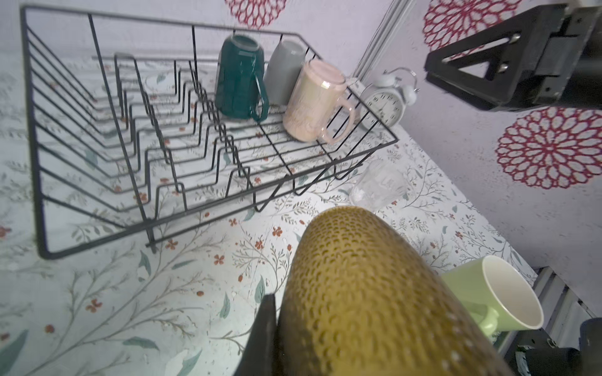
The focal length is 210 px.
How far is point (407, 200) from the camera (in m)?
0.443
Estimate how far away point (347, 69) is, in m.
0.769
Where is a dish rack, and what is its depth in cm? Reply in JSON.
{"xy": [143, 162], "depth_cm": 30.4}
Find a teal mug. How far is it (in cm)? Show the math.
Location: (241, 88)
Opposite edges: (218, 75), (263, 79)
Size in pixels = sqrt((263 - 218)**2 + (79 - 75)**2) = 45 px
True size ~ 7.8 cm
Distance = focal length * true size / size in pixels = 210 * 7.8 / 45 = 36.4 cm
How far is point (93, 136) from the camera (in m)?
0.303
